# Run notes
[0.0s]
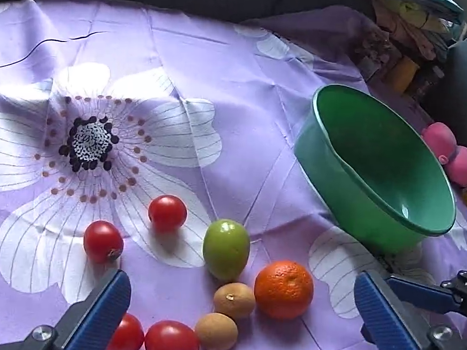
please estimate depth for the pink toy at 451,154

55 centimeters.

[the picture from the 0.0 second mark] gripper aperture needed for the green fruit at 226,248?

3 centimeters.

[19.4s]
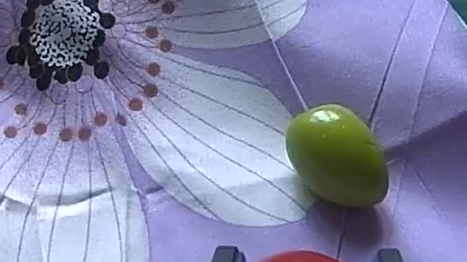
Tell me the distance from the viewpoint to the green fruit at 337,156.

20 centimeters.

